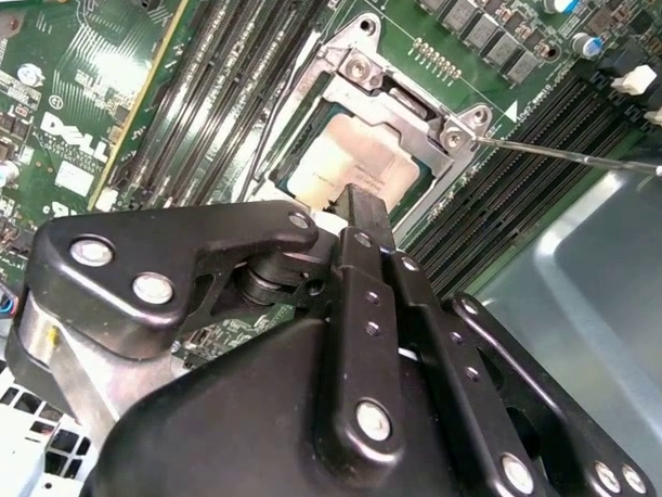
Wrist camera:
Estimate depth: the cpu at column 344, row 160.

17 cm

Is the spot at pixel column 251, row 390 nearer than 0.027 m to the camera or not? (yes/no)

no

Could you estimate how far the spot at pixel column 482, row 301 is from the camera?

21 cm

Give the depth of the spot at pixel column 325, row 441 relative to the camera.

6 cm

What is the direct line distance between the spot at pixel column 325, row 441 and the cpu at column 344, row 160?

12 cm

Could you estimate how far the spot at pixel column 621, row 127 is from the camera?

17 cm

